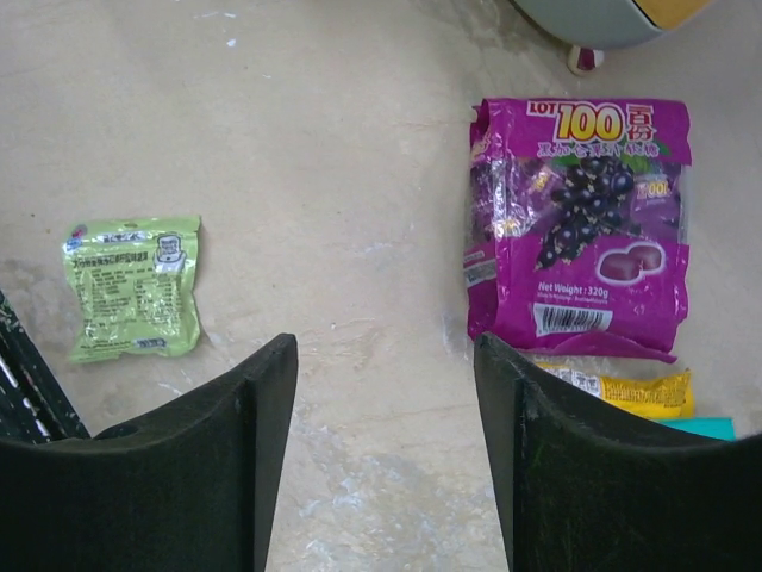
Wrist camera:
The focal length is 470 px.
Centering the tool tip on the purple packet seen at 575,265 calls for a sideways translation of twelve centimetres right.
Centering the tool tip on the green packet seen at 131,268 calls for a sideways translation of seventeen centimetres left.
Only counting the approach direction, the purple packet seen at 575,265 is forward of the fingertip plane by eleven centimetres.
